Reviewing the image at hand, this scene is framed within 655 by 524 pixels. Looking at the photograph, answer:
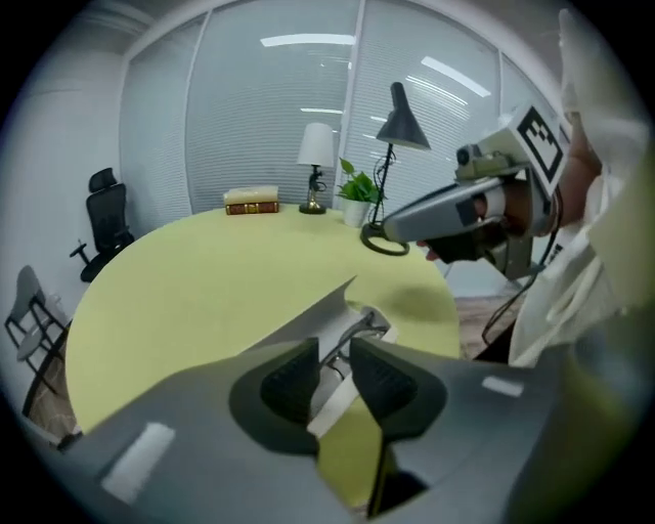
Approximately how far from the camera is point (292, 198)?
90.5 cm

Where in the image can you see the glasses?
(359, 330)

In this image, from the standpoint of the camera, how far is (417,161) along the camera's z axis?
77.2 cm

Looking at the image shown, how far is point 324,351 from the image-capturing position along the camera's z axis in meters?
0.150

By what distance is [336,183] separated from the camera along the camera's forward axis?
2.797 feet

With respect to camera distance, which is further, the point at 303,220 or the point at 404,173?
the point at 404,173

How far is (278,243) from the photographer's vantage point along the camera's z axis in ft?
1.263

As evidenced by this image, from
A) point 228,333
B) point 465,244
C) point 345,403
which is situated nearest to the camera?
point 345,403

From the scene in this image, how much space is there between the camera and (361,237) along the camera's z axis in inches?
17.74

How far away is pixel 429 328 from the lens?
7.80 inches

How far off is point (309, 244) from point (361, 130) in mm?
790

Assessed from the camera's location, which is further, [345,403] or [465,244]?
[465,244]

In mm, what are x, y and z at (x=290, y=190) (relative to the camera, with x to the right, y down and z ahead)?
(-247, -437, 887)

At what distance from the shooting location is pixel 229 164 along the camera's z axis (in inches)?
30.71

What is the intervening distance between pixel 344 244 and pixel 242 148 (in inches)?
36.09

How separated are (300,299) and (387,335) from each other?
132 millimetres

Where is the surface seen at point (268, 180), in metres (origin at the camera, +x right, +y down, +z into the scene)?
(-0.379, -0.500, 0.850)

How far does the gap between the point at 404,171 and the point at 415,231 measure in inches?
37.73
